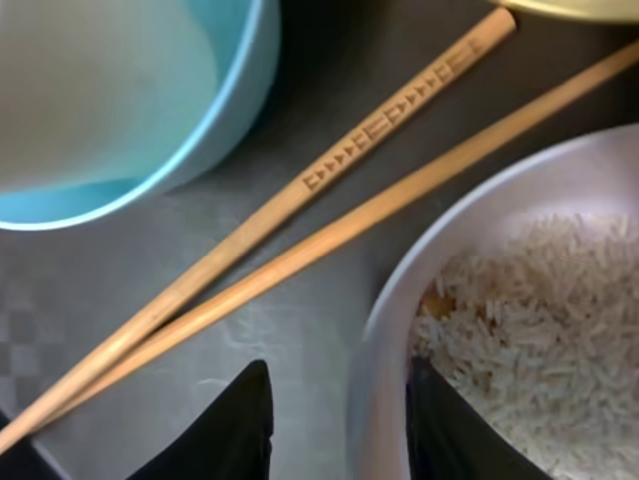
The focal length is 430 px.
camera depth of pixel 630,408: 0.115 meters
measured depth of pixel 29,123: 0.070 meters
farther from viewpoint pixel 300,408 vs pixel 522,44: Pixel 300,408
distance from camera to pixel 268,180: 0.139 meters
